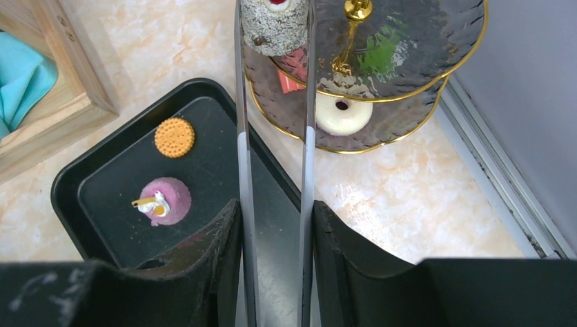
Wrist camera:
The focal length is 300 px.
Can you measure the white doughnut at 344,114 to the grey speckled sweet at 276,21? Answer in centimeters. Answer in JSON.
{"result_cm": 17.7}
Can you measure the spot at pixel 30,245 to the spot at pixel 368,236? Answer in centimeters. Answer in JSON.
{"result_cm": 40.8}
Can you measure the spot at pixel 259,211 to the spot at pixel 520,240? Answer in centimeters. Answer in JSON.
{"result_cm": 30.9}
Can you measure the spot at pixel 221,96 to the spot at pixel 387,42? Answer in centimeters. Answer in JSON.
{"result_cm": 19.4}
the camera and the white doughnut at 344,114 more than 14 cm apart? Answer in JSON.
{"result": true}
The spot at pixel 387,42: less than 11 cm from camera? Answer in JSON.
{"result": false}
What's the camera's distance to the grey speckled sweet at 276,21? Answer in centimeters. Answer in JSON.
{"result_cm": 16.9}
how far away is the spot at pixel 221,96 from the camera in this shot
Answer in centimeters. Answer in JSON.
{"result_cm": 35.7}
